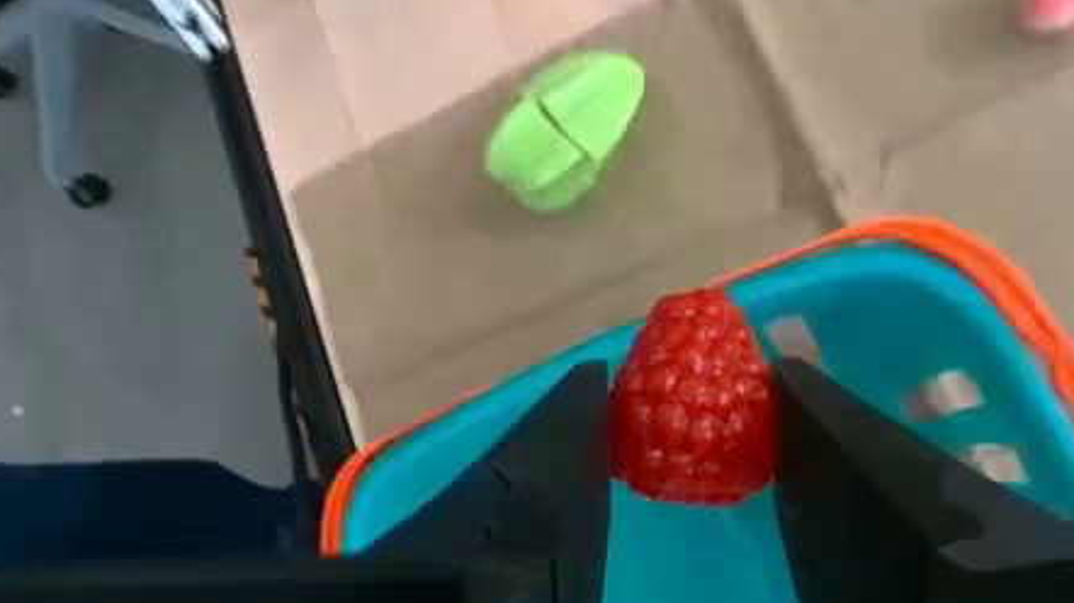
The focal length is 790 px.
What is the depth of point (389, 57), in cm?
39.2
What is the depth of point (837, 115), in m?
0.324
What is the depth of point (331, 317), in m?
0.376
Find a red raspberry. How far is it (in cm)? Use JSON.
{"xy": [691, 399], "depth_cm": 9.8}
